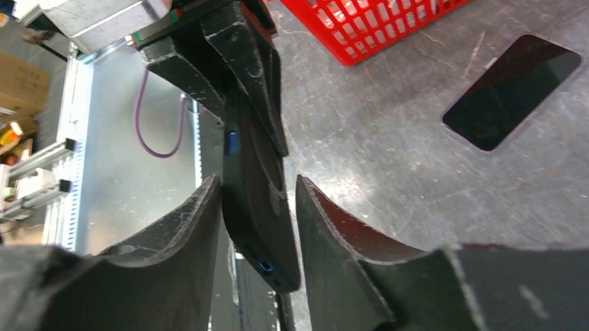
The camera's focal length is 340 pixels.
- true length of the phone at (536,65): 5.7in.
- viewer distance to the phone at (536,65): 15.2in.
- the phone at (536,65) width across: 2.7in.
